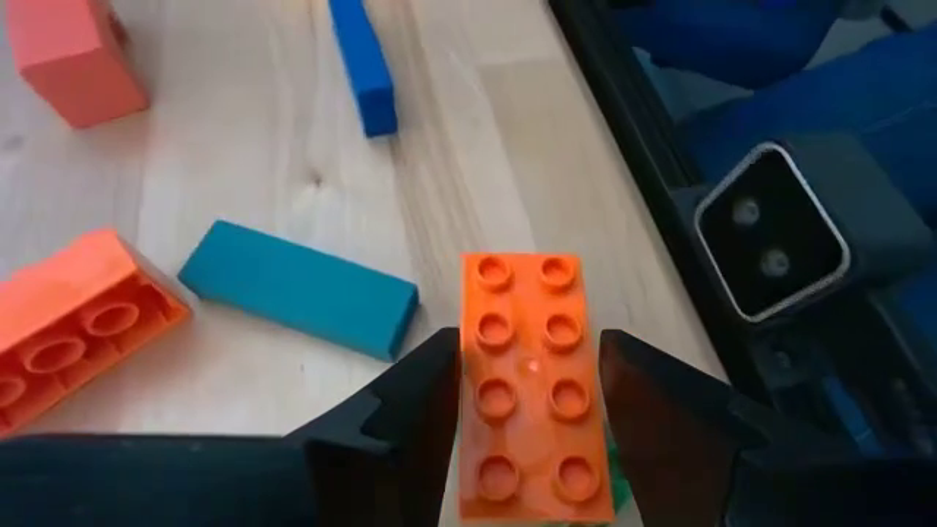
Input: For a person facing the camera, which one is on their right, the upturned orange brick near (x=73, y=325) or the teal bar near (x=297, y=287)?
Output: The upturned orange brick
Input: For a vector drawn from the upturned orange brick near (x=73, y=325) to the thin blue bar near (x=360, y=66) in image coordinates, does its horizontal component point right or left?
Output: Right
